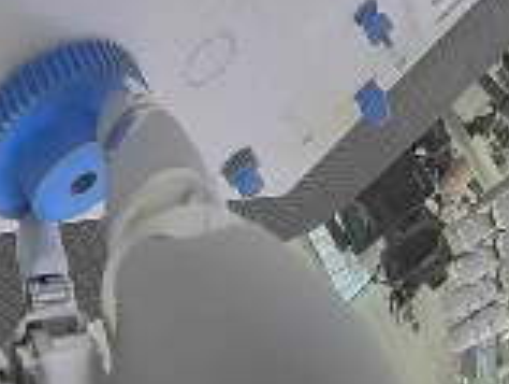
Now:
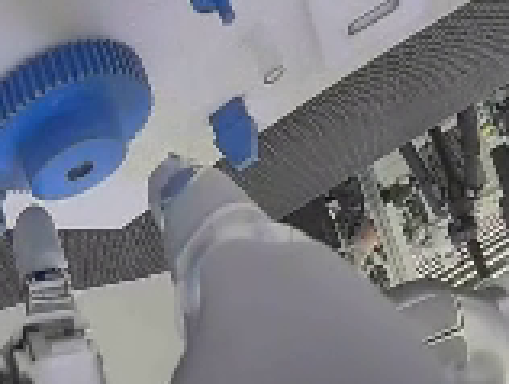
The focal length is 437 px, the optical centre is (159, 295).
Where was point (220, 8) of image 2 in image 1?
[385, 43]
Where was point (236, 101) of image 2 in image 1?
[371, 82]
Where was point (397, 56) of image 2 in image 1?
[464, 22]
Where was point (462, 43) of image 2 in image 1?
out of view
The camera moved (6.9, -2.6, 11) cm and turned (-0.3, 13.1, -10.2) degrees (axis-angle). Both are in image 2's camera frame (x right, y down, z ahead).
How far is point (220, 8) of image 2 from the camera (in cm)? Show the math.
In image 1: (385, 43)
Lens distortion: too large to triangulate
Depth: about 10.1 cm
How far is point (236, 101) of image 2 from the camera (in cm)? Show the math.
In image 1: (371, 82)
Lens distortion: too large to triangulate
Depth: about 19.9 cm
